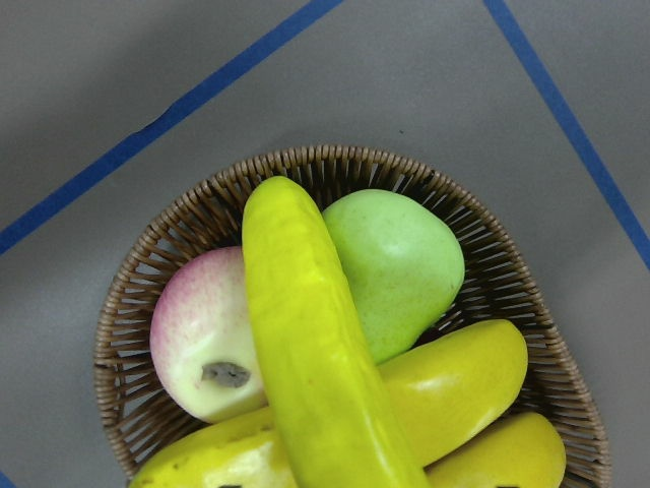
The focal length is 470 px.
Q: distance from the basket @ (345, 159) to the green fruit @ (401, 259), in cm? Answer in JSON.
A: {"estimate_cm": 6.1}
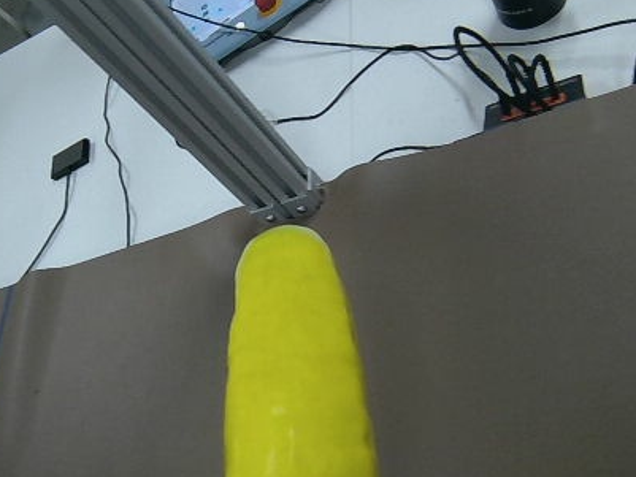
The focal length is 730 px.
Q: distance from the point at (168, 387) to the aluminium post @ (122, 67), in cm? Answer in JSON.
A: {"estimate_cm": 28.0}
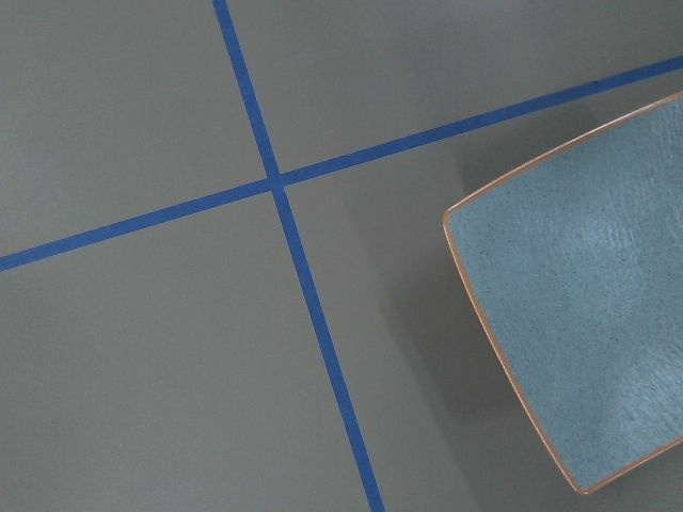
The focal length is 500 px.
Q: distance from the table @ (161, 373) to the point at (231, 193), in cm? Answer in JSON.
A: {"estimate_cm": 14.4}
